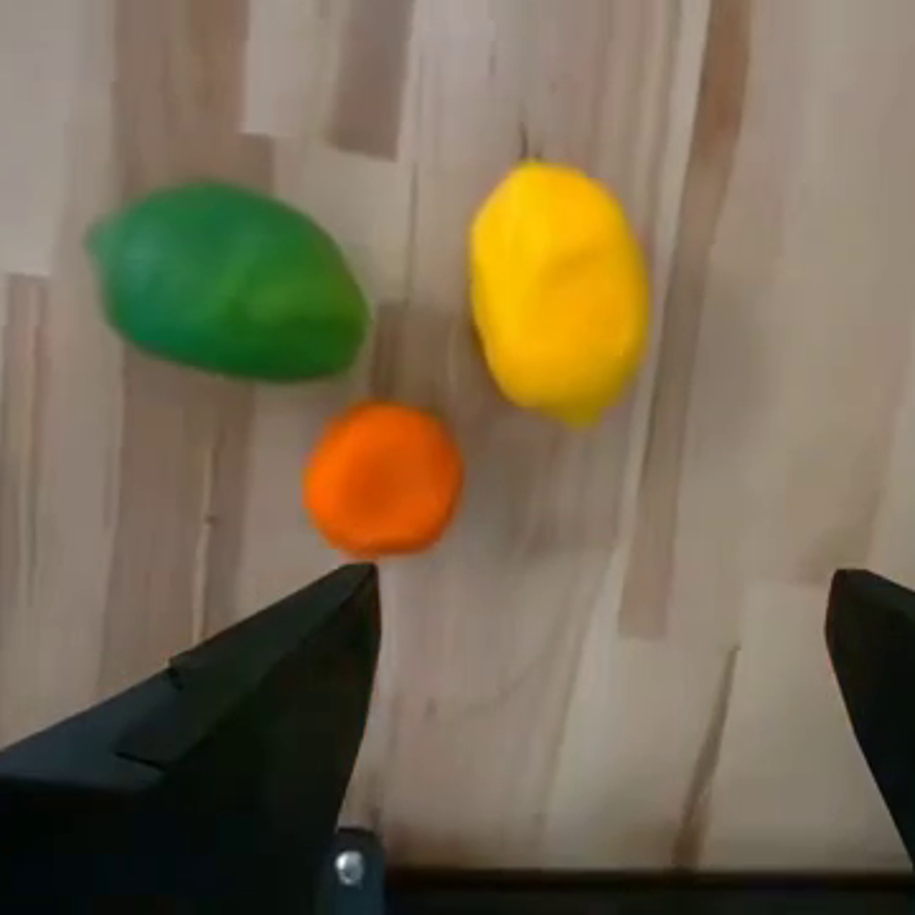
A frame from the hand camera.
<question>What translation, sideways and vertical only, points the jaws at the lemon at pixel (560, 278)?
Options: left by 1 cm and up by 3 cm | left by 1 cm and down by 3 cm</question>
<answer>left by 1 cm and up by 3 cm</answer>
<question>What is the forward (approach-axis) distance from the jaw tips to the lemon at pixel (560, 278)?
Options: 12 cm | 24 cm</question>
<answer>12 cm</answer>
